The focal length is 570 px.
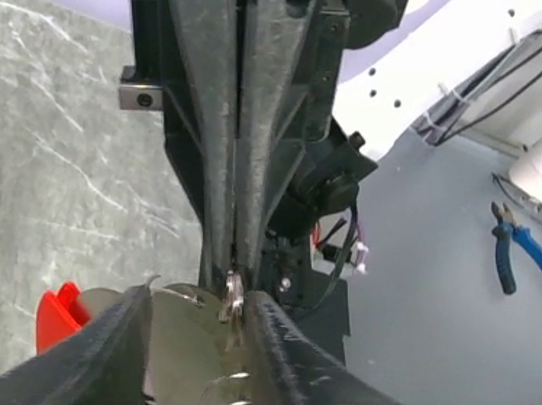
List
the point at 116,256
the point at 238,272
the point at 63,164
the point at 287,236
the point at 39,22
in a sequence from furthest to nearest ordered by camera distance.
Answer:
the point at 39,22 > the point at 287,236 > the point at 63,164 > the point at 116,256 > the point at 238,272

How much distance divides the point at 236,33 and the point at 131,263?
0.371 metres

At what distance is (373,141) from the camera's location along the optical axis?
1.581 ft

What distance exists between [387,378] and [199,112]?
1.497ft

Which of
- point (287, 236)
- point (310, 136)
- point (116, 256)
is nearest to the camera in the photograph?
point (310, 136)

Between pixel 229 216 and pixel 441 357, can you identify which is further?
pixel 441 357

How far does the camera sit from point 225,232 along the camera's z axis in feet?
0.494

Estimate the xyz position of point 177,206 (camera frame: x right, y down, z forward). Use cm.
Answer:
(-9.4, 0.4, 56.4)

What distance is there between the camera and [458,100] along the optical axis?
0.814m

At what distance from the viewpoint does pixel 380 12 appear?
0.293 metres

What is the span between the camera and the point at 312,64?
192 millimetres

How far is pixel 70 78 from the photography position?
23.80 inches

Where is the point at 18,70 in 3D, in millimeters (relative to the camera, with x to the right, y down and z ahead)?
(-264, -139, 577)

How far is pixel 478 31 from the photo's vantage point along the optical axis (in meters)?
0.452

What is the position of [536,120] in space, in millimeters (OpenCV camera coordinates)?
(437, -134, 985)

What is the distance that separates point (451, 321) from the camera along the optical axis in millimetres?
640

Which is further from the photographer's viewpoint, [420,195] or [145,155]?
[420,195]

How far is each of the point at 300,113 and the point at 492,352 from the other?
532mm

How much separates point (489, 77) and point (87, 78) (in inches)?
20.26

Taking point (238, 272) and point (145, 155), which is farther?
point (145, 155)

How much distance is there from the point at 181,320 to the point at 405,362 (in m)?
0.449

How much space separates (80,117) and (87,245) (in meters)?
0.157

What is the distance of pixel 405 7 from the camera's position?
315mm
